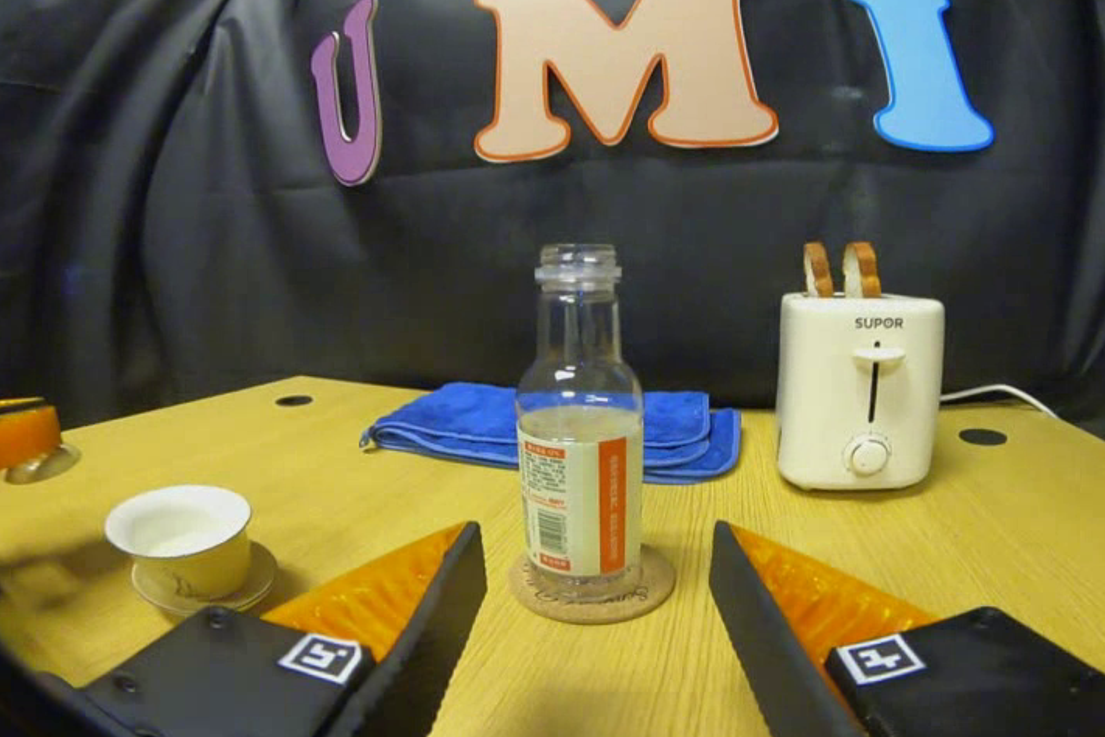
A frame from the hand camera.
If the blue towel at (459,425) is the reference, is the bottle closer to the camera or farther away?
Closer.
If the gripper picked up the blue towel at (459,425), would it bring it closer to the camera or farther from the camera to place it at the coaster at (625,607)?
Closer.
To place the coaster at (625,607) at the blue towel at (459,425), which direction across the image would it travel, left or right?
Left.
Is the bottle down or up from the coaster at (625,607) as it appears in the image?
Up.
